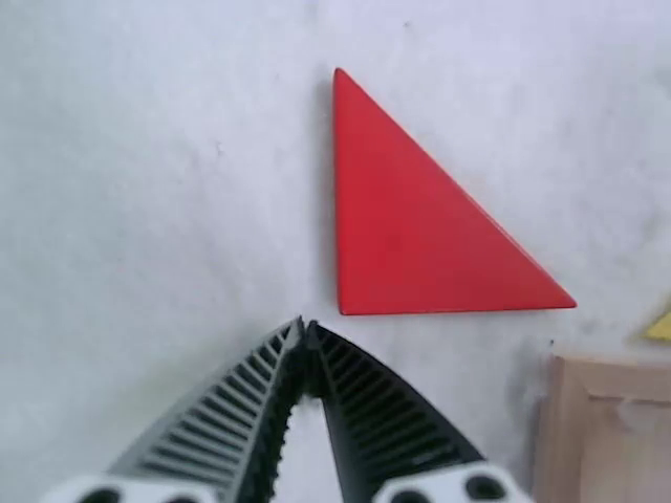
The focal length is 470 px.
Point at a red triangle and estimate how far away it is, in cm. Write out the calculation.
Pixel: (420, 250)
Endpoints: (339, 304), (458, 185)
Span in the image = sqrt((458 - 339)^2 + (304 - 185)^2) = 168 px
Actual span: about 4.5 cm
Distance = focal length * actual span / span in the image = 470 * 4.5 / 168 = 12.6 cm
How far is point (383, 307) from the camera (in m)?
0.126
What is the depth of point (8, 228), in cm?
12.5
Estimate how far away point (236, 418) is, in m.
0.093
